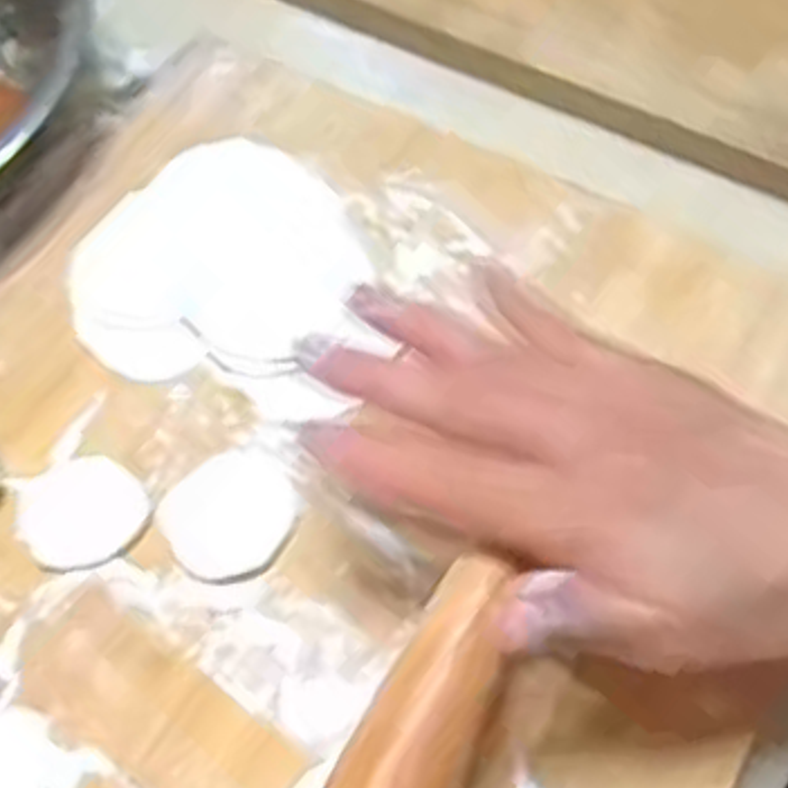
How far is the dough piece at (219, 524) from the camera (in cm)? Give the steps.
Edges: (174, 559), (289, 473)
Actual span ≈ 4.6 cm
Span in the image = √((289 − 174)² + (559 − 473)²) = 144 px
Focal length ≈ 1290 px
Depth = focal length × actual span ÷ span in the image = 1290 × 4.6 ÷ 144 = 41.2 cm
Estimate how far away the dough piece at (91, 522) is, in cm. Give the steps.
Edges: (16, 514), (151, 514)
Actual span ≈ 4.4 cm
Span in the image = 151 − 16 = 135 px
Depth = focal length × actual span ÷ span in the image = 1290 × 4.4 ÷ 135 = 42.0 cm
